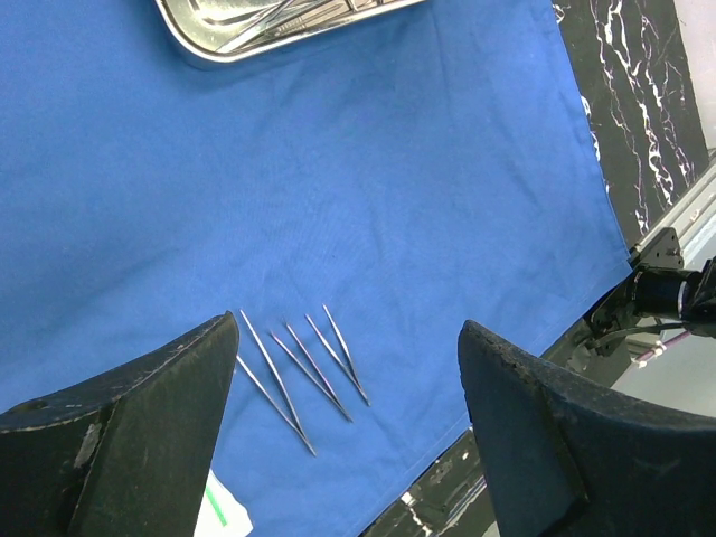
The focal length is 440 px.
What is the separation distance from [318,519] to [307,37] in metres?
0.377

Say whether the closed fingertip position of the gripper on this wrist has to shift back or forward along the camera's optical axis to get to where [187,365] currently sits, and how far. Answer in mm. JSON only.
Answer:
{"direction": "back", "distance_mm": 44}

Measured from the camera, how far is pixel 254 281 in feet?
1.043

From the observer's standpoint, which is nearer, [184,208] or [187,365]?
[187,365]

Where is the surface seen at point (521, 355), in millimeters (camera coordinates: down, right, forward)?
(20, 42, 105)

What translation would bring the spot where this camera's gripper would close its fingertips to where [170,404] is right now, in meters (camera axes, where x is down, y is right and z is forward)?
(0.010, -0.038, -0.053)

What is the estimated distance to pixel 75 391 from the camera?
0.083 m

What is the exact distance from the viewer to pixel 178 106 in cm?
28.4

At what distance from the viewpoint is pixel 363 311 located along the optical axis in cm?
36.3

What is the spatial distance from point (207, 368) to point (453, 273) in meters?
0.315

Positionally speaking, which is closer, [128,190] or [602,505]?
[602,505]

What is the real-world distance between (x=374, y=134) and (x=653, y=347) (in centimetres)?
50.3

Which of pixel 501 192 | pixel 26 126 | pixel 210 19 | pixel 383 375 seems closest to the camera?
pixel 26 126

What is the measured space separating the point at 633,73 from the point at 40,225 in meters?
0.617

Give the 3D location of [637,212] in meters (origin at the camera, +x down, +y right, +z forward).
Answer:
(-0.075, 0.359, 0.543)

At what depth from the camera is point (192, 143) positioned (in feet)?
0.954

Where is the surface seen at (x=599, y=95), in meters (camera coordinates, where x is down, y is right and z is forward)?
(-0.198, 0.280, 0.488)

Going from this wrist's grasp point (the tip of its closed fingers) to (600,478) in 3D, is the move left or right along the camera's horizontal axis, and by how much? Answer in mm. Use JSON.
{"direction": "right", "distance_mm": 38}

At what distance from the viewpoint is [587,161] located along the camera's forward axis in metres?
0.475

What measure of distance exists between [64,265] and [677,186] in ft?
2.301

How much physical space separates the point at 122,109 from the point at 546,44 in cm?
39.3

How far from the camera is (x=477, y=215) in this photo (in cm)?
41.1

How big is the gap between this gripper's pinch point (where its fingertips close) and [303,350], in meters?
0.197

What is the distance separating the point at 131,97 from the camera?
0.891 feet

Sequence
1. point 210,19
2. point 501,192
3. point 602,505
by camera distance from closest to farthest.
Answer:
point 602,505 → point 210,19 → point 501,192

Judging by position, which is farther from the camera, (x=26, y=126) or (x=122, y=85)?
(x=122, y=85)

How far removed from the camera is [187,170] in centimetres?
29.0
